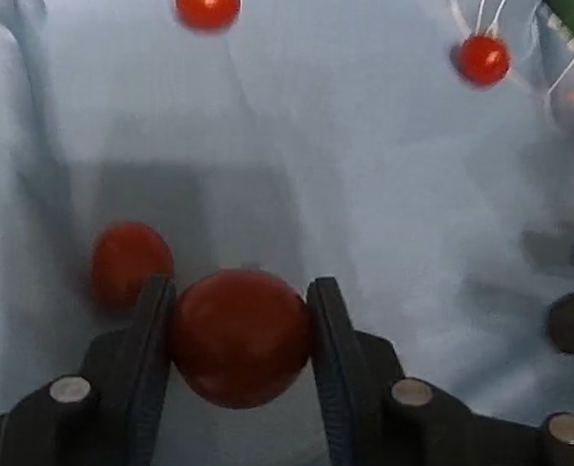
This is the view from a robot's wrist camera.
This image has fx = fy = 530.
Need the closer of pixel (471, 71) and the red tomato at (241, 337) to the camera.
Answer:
the red tomato at (241, 337)
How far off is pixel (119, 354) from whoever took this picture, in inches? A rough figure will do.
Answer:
approx. 3 in
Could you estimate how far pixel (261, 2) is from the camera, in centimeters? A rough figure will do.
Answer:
approx. 24 cm
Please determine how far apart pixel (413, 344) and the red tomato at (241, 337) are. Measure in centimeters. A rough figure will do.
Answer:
approx. 9 cm
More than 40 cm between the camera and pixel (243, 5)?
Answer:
no
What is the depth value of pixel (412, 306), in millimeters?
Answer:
approx. 185 mm
